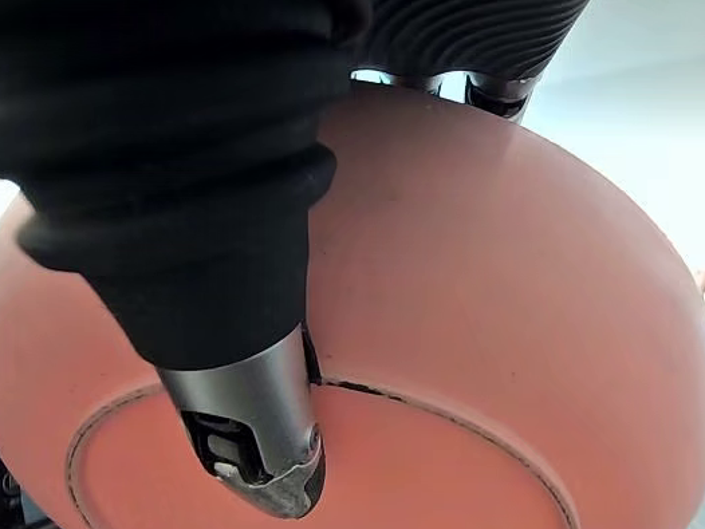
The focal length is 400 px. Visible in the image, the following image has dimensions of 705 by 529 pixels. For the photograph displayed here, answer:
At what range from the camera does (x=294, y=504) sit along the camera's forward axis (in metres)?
0.08

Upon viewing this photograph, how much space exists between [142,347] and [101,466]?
0.08m

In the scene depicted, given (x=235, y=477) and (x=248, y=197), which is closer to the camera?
(x=248, y=197)

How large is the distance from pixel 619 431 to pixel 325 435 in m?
0.07

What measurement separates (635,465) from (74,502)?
15.6cm

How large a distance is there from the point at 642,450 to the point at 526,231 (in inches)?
2.35

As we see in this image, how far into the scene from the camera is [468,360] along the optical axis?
0.281ft

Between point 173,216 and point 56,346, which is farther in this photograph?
point 56,346

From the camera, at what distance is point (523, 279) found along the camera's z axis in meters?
0.09

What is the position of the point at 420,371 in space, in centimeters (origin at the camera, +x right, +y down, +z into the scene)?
(1.4, 2.3, 8.4)

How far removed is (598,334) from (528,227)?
0.03 m

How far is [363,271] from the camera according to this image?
84 millimetres

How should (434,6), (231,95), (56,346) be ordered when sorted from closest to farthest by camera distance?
(231,95), (434,6), (56,346)

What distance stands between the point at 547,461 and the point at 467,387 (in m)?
0.03

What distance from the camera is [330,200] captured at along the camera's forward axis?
85mm

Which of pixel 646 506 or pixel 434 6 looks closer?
pixel 434 6

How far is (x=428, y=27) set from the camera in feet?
0.24

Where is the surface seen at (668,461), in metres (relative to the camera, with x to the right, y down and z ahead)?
(0.078, 0.048, 0.096)

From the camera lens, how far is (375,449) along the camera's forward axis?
0.10 meters

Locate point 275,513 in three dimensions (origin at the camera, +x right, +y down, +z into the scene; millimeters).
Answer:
(-16, 50, 80)

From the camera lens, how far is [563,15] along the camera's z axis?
0.225 feet

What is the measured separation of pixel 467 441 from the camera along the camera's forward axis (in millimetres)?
92

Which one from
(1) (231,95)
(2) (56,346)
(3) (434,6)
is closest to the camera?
(1) (231,95)
